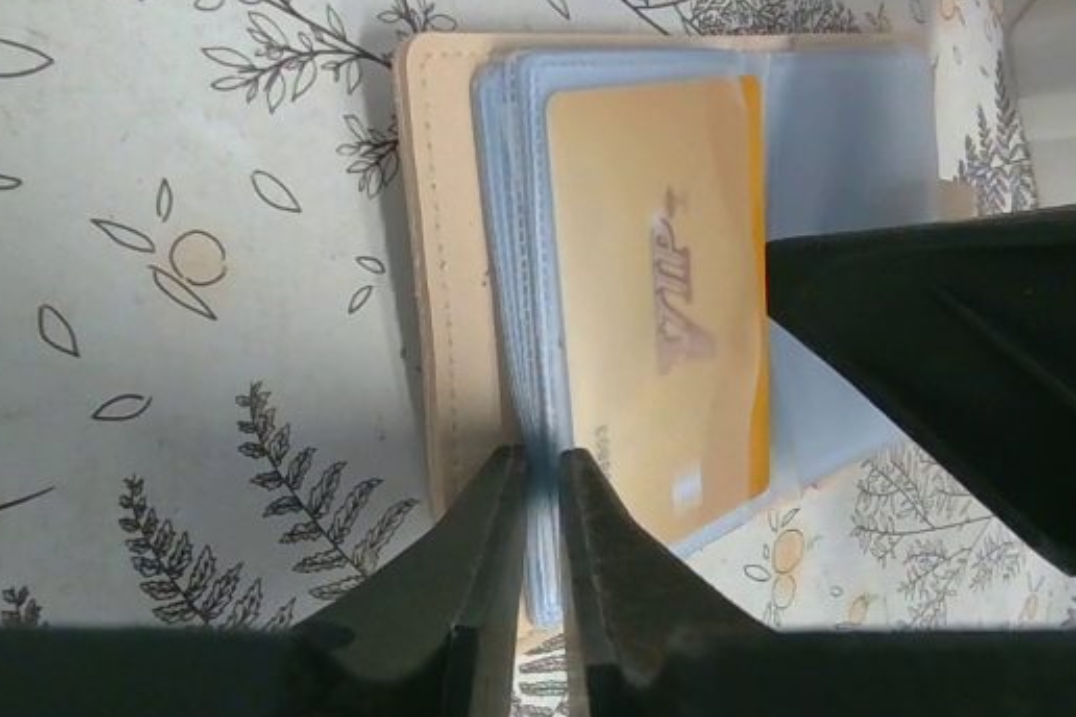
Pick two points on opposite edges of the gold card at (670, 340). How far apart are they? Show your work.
True span ~ 8.4 cm
Opposite edges: (652, 85), (684, 536)
Span in the image = sqrt((684 - 652)**2 + (536 - 85)**2) = 452 px
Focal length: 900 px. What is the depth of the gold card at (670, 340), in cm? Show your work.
Distance from the camera = focal length * true span / span in the image = 900 * 8.4 / 452 = 16.7 cm
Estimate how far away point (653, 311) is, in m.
0.158
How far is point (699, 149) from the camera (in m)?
0.162
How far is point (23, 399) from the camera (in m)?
0.105
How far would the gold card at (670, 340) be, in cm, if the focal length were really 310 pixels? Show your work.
Distance from the camera = focal length * true span / span in the image = 310 * 8.4 / 452 = 5.8 cm
